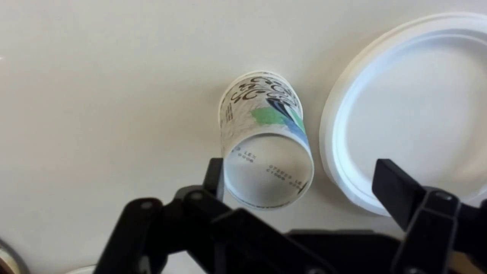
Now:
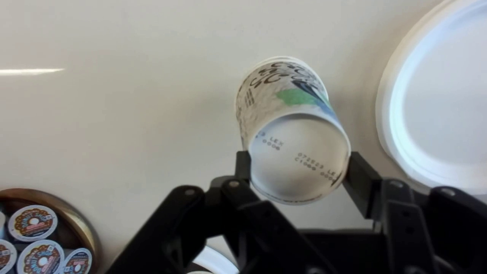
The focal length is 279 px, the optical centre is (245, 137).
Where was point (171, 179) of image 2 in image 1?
[110, 204]
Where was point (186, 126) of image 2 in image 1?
[124, 149]
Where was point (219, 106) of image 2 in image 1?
[160, 129]
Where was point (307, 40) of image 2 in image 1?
[252, 65]
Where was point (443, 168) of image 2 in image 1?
hidden
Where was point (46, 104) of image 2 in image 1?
out of view
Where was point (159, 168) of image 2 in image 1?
[96, 193]
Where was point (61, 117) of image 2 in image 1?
out of view
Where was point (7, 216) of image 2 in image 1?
out of view
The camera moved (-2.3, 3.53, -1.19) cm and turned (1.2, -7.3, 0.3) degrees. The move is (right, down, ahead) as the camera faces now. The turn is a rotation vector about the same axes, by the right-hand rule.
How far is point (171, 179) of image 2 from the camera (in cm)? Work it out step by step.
Same point in image 1: (110, 204)
Lens distortion: small
With the camera's turn undone = (110, 204) rotated by (-1.2, 7.3, -0.3) degrees = (151, 207)
Parallax in y = 207 - 179 = 28 px
Pixels from centre = 207 - 137 = 70 px
Depth = (focal length * move down - pixels from centre * move ahead) / parallax = (279 * 3.53 - 70 * (-1.19)) / 28 = (984.87 - (-83.3)) / 28 = 1068.17 / 28 = 38.1 cm
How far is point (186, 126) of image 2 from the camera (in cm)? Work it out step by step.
Same point in image 1: (124, 149)
Lens distortion: small
With the camera's turn undone = (124, 149) rotated by (-1.2, 7.3, -0.3) degrees = (164, 155)
Parallax in y = 155 - 126 = 29 px
Pixels from centre = 155 - 137 = 18 px
Depth = (focal length * move down - pixels from centre * move ahead) / parallax = (279 * 3.53 - 18 * (-1.19)) / 29 = (984.87 - (-21.42)) / 29 = 1006.29 / 29 = 34.7 cm
